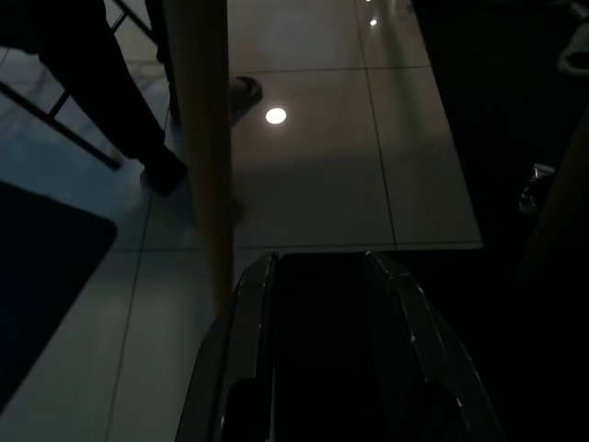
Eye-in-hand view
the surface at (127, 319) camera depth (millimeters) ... 764
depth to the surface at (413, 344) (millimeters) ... 69
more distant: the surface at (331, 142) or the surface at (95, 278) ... surface at (331, 142)
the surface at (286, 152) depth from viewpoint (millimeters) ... 943
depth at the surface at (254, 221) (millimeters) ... 858
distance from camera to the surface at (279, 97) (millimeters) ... 1037
